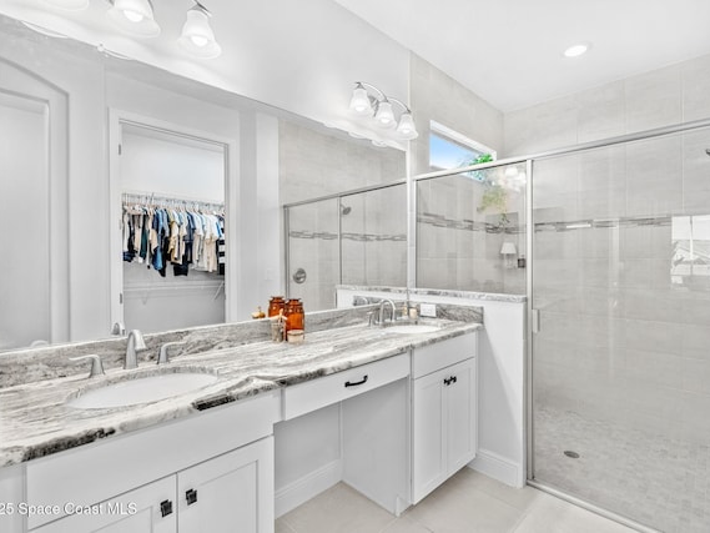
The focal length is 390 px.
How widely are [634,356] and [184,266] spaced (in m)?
2.23

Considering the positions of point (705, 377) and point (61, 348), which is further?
point (705, 377)

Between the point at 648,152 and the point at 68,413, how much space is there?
95.3 inches

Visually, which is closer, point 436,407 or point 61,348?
point 61,348

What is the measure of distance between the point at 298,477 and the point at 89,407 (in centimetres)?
112

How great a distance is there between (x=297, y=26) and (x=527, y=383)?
218cm

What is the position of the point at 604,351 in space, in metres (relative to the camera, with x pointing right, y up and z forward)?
(1.36, -0.46, 2.05)

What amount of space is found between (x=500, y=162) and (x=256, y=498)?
195cm

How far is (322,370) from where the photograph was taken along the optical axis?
132 centimetres

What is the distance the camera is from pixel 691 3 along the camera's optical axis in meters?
1.98

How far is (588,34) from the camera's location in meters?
2.28

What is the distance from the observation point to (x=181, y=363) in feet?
4.54

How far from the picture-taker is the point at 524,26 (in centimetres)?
225

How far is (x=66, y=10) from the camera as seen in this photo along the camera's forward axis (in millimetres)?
1267

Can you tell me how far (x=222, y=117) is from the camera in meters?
1.63

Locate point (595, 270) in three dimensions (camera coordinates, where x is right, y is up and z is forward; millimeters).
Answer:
(1246, -20, 1956)

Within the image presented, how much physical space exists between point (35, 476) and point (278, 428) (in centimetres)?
110

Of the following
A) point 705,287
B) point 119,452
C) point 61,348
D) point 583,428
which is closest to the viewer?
point 119,452

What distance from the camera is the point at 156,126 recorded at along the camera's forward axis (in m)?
1.44

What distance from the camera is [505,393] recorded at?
2.04 metres

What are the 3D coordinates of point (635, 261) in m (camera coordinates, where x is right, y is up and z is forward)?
(1.40, 0.02, 1.87)

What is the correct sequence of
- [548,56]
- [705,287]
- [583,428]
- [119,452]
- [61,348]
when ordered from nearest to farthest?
[119,452] → [61,348] → [705,287] → [583,428] → [548,56]

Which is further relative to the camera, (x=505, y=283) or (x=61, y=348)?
(x=505, y=283)
